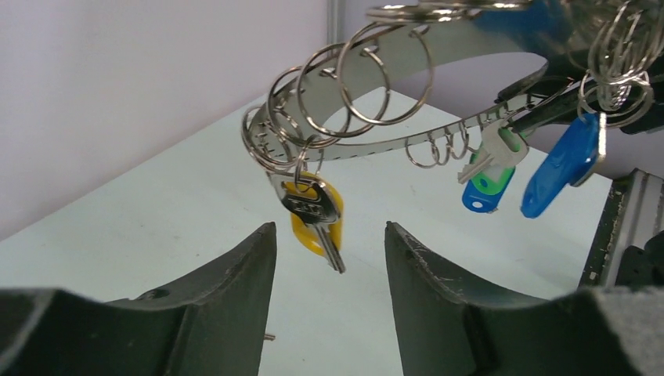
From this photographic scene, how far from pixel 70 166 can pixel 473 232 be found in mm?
654

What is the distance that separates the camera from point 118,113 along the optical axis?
1.834ft

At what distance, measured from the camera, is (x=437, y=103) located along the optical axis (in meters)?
0.82

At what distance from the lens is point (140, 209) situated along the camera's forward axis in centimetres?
54.9

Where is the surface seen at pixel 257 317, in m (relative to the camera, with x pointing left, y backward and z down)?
(0.025, -0.107, 0.041)

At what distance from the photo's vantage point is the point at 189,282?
83 mm

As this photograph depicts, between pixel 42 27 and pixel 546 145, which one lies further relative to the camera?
pixel 546 145

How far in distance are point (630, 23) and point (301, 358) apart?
40.9cm

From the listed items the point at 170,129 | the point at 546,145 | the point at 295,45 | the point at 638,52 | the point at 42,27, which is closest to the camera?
the point at 638,52

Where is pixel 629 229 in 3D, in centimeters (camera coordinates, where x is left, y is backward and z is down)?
(-48.2, -54.4, 6.7)

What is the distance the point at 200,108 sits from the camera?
0.68m

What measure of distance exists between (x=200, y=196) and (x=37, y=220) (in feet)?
0.83

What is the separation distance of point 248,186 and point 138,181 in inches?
7.72

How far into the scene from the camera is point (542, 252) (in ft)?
1.67

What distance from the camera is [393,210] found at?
558 mm

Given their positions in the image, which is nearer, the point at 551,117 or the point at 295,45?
the point at 551,117

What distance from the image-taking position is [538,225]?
1.790 feet

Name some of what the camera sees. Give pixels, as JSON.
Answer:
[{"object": "yellow-tagged key", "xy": [313, 205]}]
